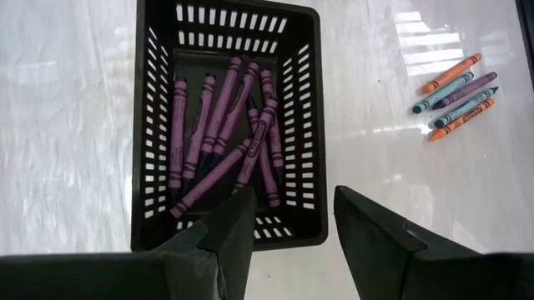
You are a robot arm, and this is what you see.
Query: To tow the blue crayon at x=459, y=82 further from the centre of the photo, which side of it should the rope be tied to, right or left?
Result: right
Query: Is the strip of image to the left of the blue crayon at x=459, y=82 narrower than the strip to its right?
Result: no
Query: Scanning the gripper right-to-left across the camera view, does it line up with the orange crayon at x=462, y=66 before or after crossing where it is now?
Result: before
